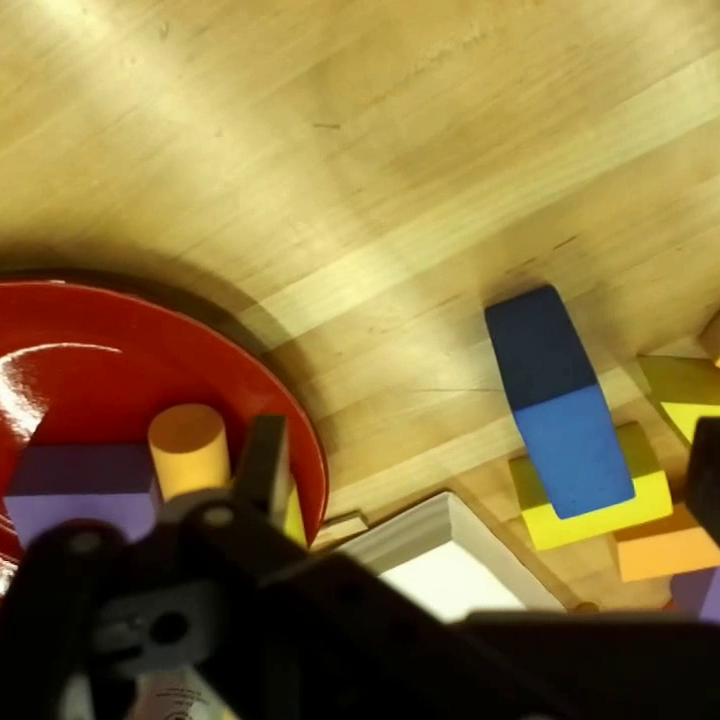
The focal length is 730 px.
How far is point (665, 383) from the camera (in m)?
0.354
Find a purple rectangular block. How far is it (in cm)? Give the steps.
Pixel: (76, 481)
Edges: (4, 497), (158, 489)
Apparent span = sqrt((158 - 4)**2 + (497 - 489)**2) = 154 px
True span ~ 7.6 cm
Depth = focal length * true span / apparent span = 730 * 7.6 / 154 = 36.0 cm
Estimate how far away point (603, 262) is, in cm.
34.0
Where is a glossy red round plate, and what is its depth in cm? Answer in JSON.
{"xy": [9, 358], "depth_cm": 35.9}
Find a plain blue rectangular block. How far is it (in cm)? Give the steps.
Pixel: (565, 426)
Edges: (535, 466), (617, 440)
Apparent span = sqrt((617 - 535)**2 + (466 - 440)**2) = 86 px
True span ~ 3.5 cm
Depth = focal length * true span / apparent span = 730 * 3.5 / 86 = 29.7 cm
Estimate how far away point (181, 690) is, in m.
0.463
